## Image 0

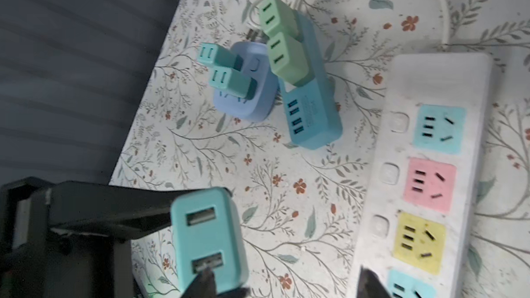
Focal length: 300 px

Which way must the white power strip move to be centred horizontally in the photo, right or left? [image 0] left
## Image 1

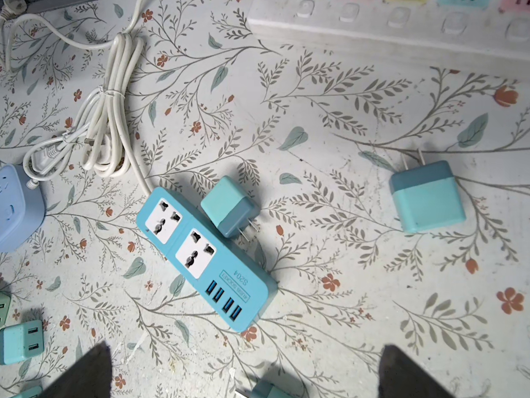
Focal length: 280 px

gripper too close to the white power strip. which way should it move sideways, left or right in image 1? left
